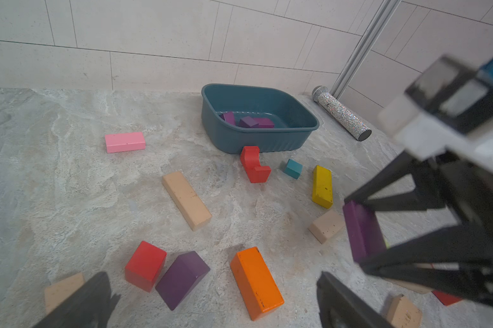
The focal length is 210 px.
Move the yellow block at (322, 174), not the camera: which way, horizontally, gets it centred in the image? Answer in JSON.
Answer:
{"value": "left"}
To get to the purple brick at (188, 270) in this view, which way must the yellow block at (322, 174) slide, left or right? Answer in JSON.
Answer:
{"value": "left"}
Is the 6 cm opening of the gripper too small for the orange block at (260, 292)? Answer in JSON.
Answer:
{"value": false}
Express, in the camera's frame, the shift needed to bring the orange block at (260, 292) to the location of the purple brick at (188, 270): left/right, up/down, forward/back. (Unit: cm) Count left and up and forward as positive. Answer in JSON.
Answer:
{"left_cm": 7.4, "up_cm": 2.3, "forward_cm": -0.3}
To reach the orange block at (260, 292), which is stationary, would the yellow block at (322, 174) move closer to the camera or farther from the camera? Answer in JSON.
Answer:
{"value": "closer"}
